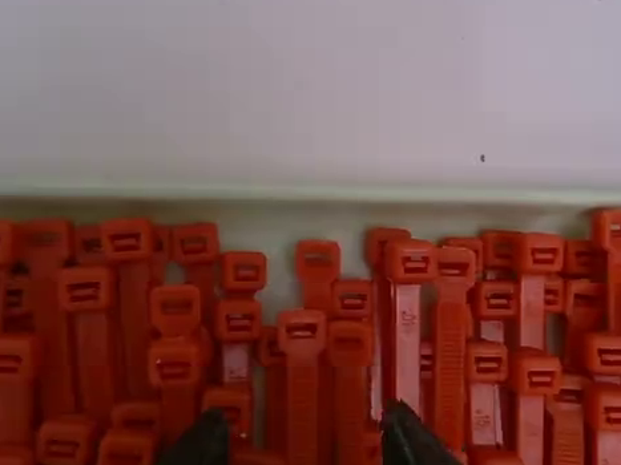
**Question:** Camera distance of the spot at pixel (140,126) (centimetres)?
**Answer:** About 11.5 cm.

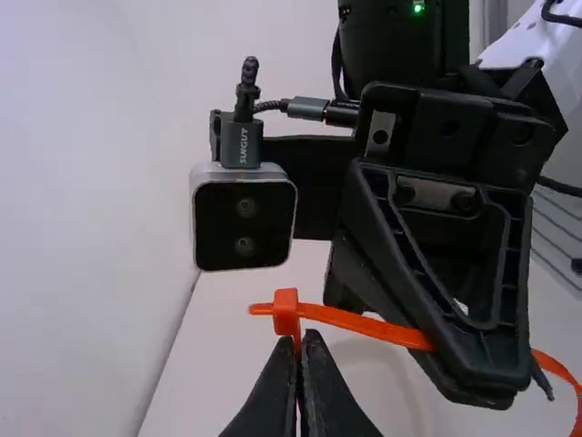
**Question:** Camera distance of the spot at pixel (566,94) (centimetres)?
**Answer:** About 22.8 cm.

